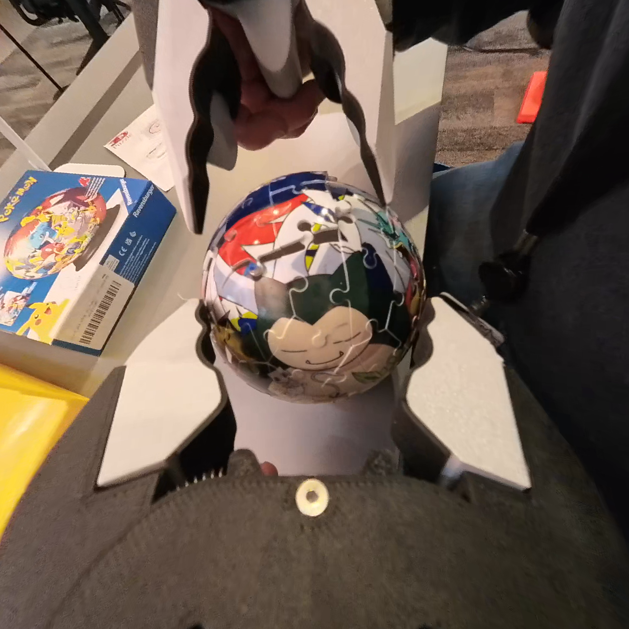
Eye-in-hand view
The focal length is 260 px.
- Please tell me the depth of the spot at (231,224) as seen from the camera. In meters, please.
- about 0.116 m
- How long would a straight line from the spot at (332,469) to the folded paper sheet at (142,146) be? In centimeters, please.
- about 51.1 cm
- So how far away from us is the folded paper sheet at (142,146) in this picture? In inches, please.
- about 16.0 in
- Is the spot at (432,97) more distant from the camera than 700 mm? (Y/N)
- N
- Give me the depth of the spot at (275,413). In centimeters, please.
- about 21.2 cm
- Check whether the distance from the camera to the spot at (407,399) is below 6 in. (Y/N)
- Y
